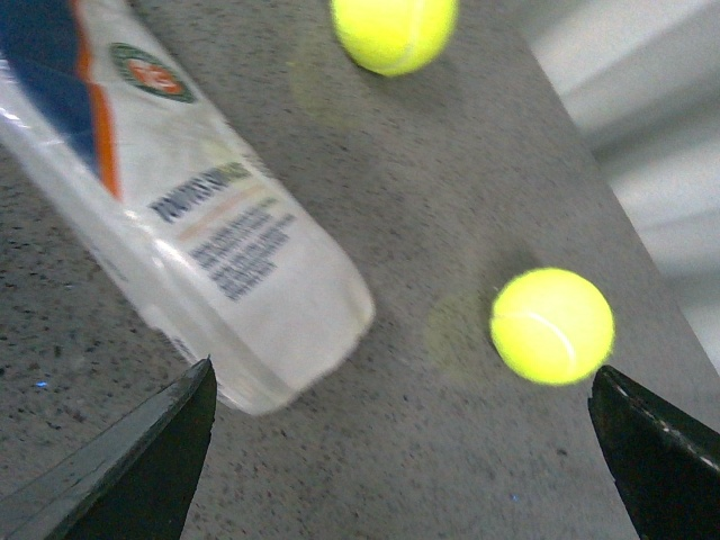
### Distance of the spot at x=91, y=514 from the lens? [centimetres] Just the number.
6

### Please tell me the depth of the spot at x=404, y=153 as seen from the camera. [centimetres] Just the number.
28

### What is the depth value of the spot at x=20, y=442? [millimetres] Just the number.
154

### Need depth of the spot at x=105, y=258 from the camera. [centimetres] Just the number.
16

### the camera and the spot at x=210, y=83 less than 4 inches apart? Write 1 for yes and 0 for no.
0

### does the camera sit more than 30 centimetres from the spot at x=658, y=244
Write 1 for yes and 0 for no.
1

